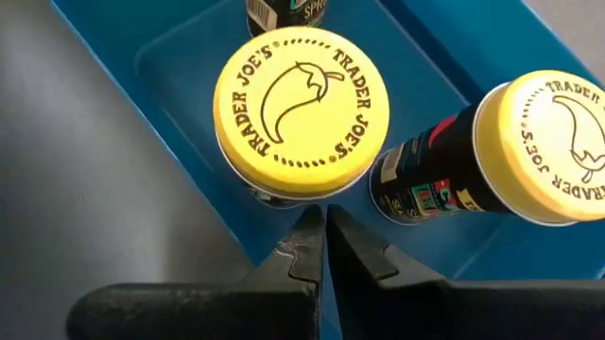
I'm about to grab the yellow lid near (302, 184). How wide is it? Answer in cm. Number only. 4.8
